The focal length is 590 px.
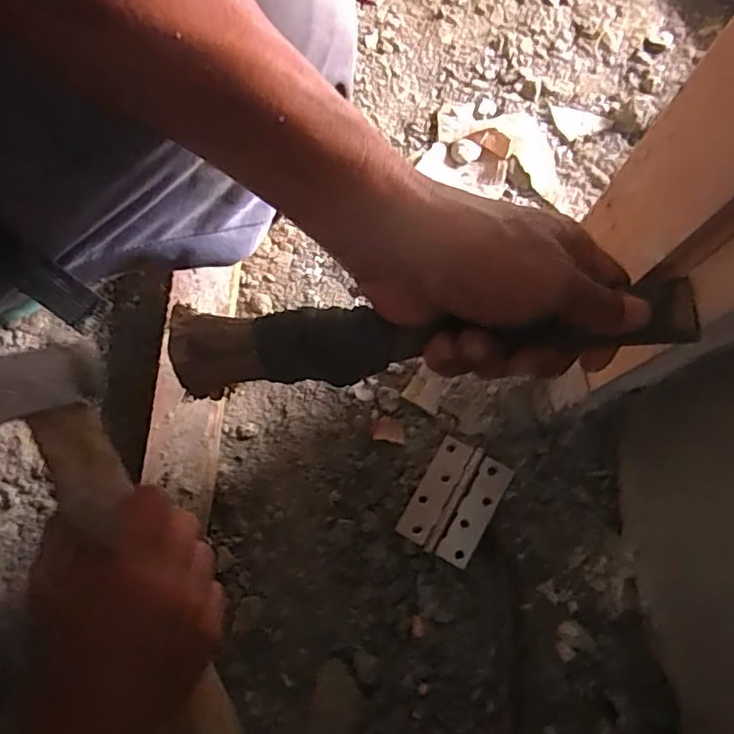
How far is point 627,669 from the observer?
1.598 feet

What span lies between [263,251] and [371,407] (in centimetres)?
20.6

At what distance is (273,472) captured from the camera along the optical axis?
559mm

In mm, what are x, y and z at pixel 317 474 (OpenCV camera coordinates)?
(-46, 102, 558)

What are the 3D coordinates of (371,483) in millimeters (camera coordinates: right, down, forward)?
(4, 109, 553)

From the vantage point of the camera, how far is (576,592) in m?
0.517

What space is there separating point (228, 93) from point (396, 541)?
0.414 metres

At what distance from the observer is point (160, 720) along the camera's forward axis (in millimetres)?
536

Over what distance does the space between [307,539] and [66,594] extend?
0.852ft

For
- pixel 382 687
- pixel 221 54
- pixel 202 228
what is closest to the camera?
pixel 221 54

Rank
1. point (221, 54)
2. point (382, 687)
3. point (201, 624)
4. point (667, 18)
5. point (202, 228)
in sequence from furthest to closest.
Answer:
1. point (667, 18)
2. point (382, 687)
3. point (202, 228)
4. point (201, 624)
5. point (221, 54)

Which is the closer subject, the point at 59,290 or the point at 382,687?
the point at 59,290

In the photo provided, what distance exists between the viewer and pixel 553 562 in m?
0.528

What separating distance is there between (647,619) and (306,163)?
42.2cm

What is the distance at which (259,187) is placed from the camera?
0.880ft

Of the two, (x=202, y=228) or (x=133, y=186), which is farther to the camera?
(x=202, y=228)

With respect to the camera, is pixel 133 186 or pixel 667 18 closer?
pixel 133 186

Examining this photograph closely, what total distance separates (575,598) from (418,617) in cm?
13.8

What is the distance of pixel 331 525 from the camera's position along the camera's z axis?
547 millimetres

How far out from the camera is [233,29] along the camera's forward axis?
9.18 inches

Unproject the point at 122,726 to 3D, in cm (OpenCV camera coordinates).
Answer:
(-21.7, 32.0, 52.6)

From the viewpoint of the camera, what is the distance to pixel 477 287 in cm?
24.6

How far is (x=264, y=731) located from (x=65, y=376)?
378mm
